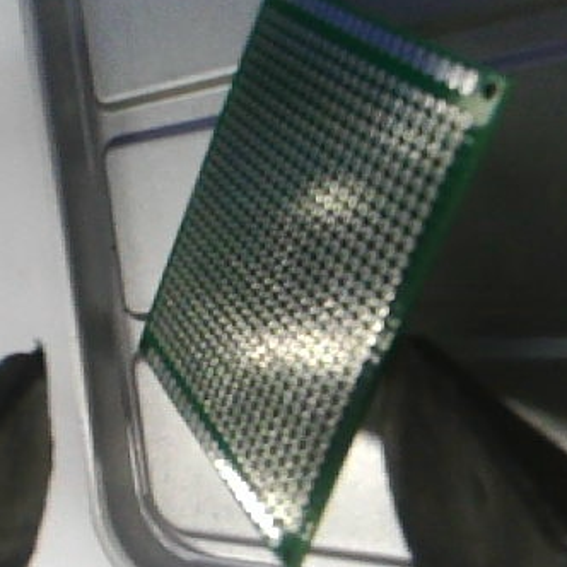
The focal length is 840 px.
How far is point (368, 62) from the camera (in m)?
0.12
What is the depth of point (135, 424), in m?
0.17
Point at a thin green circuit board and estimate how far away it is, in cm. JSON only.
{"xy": [350, 134], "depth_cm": 11.8}
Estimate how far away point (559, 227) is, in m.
0.12
